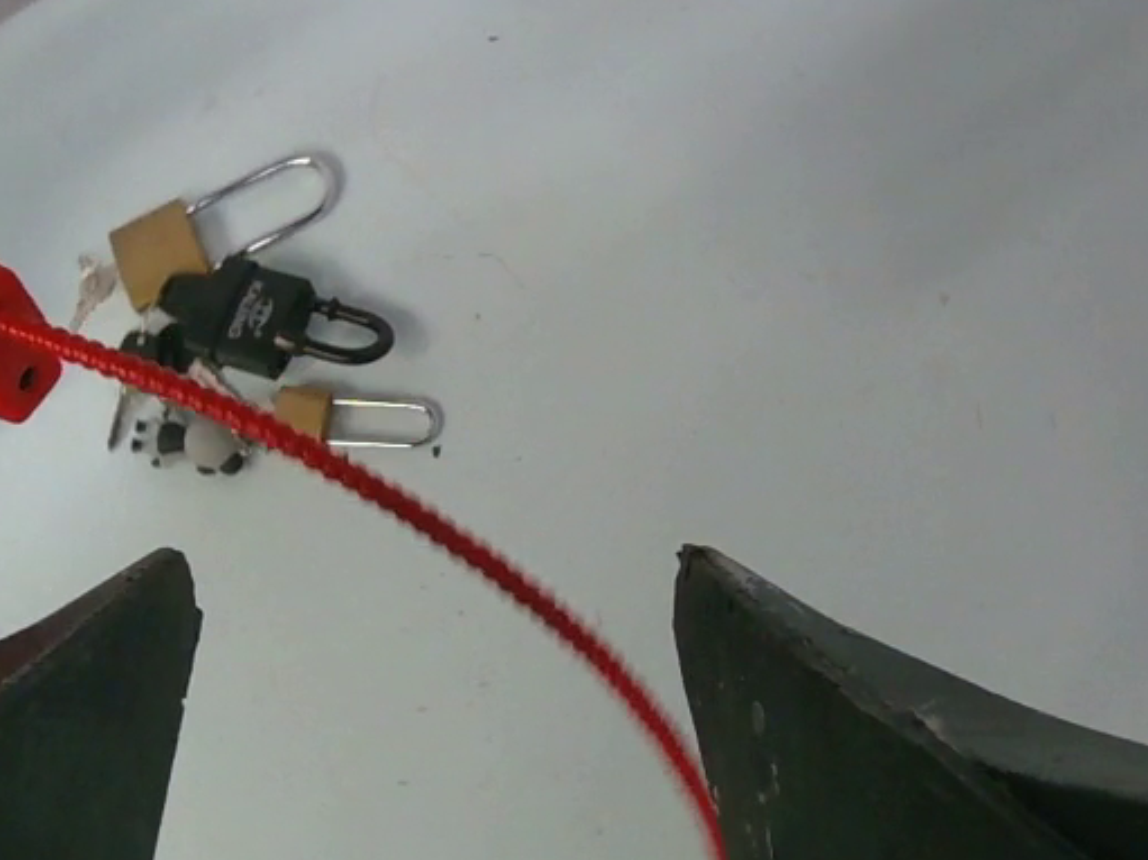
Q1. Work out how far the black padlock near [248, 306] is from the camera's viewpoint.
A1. around 478 millimetres

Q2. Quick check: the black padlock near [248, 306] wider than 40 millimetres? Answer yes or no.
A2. yes

